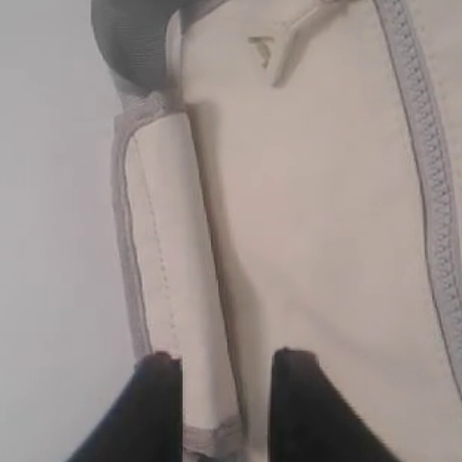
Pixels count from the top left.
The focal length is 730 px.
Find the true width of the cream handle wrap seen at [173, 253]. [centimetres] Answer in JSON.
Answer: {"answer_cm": 3.4}
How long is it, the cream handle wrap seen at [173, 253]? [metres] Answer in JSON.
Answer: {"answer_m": 0.123}
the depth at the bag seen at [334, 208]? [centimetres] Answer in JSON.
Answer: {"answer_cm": 23.5}
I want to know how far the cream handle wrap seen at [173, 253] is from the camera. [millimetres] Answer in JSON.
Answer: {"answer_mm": 255}
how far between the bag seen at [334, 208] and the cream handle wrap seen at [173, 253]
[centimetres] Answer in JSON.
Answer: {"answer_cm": 5.9}
